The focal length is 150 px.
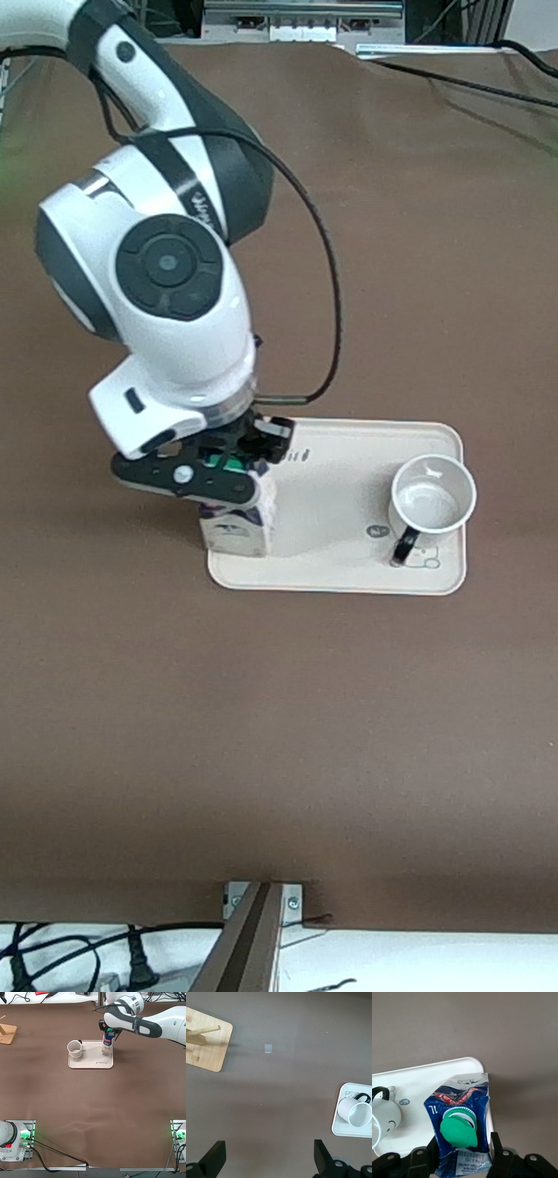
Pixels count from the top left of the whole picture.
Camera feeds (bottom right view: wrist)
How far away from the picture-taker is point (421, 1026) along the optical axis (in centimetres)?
34.3

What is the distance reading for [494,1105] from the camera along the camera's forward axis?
1.160 ft

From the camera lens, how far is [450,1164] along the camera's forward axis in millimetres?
136

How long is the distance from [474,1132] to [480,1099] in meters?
0.028

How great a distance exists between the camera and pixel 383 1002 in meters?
0.345

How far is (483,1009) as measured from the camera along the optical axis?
1.060ft

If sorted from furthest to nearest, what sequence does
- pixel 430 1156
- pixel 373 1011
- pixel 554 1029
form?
1. pixel 373 1011
2. pixel 554 1029
3. pixel 430 1156

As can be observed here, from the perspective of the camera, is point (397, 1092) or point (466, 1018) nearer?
point (466, 1018)

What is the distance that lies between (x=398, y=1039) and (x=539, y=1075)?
334 mm

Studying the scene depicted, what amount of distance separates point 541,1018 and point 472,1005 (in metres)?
0.155

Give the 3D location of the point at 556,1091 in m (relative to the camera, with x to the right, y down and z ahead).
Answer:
(0.215, 0.015, 0.332)

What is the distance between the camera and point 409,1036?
35.0 cm

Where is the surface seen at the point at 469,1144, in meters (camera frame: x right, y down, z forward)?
(0.004, 0.051, 0.128)

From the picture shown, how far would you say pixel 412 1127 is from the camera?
0.381 metres

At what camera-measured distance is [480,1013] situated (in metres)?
0.325

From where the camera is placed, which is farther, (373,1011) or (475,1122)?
(373,1011)

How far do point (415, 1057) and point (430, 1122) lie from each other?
0.159m
